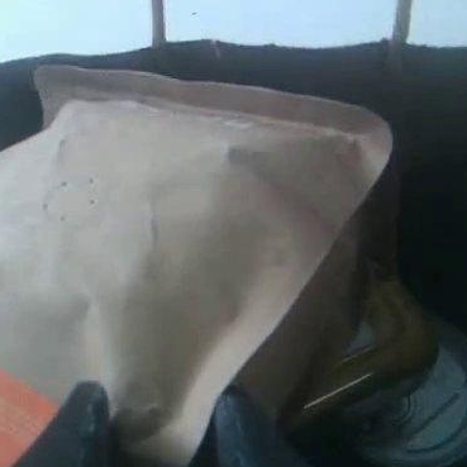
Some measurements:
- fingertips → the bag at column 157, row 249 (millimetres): 39
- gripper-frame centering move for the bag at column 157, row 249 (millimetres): right: 1 and up: 27
